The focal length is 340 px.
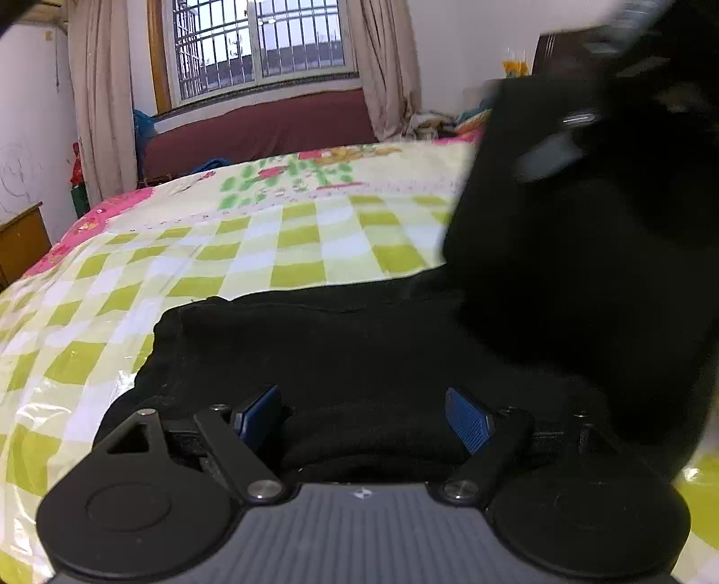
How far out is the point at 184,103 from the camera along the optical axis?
186.8 centimetres

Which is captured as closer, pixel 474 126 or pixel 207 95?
pixel 474 126

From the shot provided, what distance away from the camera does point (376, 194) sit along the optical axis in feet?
1.882

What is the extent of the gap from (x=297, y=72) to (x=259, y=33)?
484 mm

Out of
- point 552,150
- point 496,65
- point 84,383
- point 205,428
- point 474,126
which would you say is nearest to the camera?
point 205,428

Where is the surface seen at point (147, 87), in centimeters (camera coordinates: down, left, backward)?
(-160.8, 152.6, -162.9)

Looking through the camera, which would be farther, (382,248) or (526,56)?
(526,56)

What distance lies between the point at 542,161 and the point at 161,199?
1017 mm

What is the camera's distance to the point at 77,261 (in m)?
0.418

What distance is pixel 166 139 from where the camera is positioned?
1785 mm

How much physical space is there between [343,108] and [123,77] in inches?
63.98

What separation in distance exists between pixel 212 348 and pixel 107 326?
0.649 ft

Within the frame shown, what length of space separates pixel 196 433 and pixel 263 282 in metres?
0.265

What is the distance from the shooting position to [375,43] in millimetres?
1671

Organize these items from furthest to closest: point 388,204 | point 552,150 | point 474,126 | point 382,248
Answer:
point 474,126 → point 388,204 → point 382,248 → point 552,150

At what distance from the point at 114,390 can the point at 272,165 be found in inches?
37.21

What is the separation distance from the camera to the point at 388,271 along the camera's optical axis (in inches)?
13.35

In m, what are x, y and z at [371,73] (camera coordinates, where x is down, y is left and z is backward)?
(-1.545, -0.077, -1.778)

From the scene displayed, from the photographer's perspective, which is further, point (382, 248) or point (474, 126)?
point (474, 126)

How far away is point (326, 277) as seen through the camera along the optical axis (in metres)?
0.335

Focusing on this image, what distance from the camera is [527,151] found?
120 mm

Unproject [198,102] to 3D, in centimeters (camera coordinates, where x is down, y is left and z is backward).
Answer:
(-146.6, 112.6, -180.6)

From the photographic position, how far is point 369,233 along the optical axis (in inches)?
16.48
